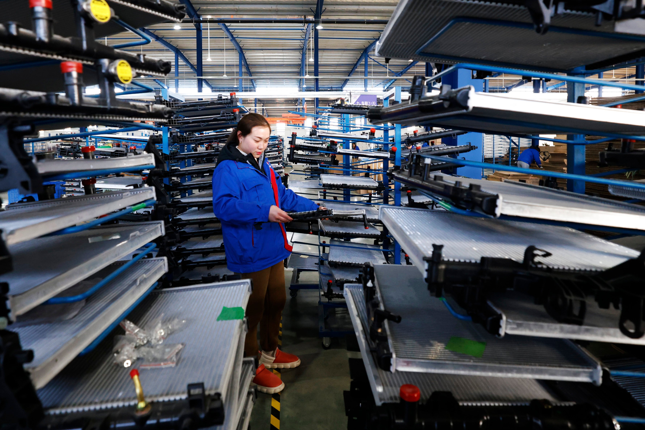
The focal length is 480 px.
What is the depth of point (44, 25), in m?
1.08
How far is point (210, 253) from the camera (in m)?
3.83
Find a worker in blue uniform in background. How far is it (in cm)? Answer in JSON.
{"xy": [258, 237], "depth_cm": 245.9}
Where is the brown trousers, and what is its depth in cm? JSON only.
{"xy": [264, 308], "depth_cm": 275.0}
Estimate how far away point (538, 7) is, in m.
1.03
